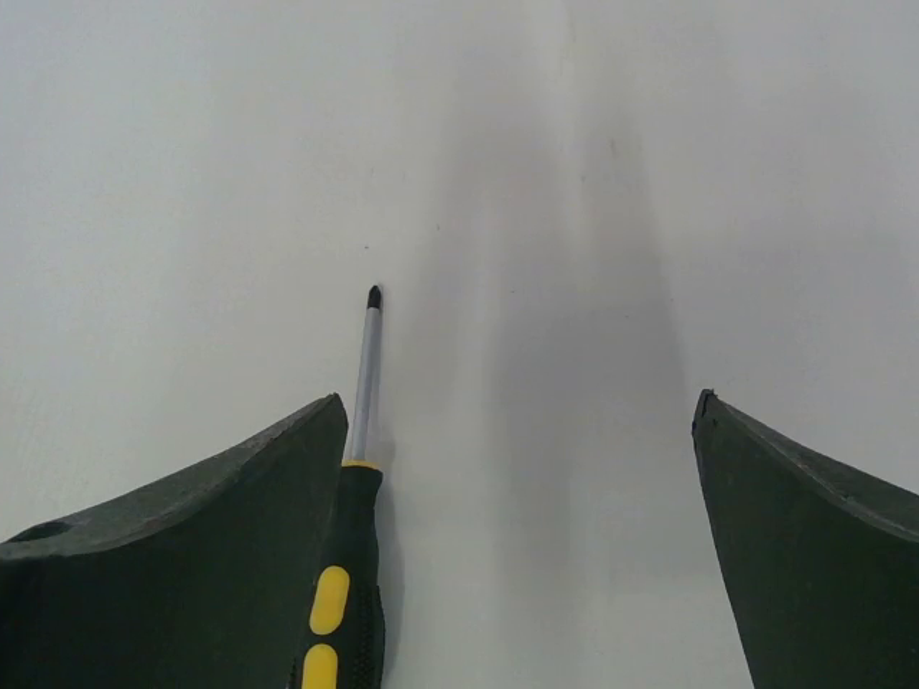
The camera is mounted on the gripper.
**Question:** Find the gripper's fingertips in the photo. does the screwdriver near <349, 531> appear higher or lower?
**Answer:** In the photo, the screwdriver near <349, 531> appears lower than the gripper's fingertips.

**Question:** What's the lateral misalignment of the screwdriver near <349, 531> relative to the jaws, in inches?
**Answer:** Just about 2 in to the left.

